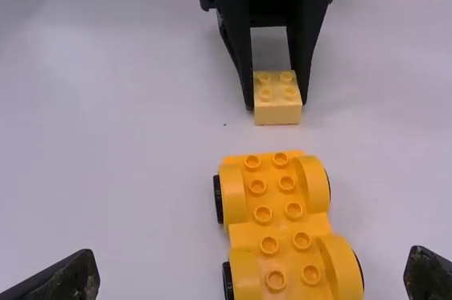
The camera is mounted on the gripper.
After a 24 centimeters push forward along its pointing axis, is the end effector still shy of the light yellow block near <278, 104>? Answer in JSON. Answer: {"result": false}
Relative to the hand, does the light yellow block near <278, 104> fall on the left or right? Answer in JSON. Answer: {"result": "right"}
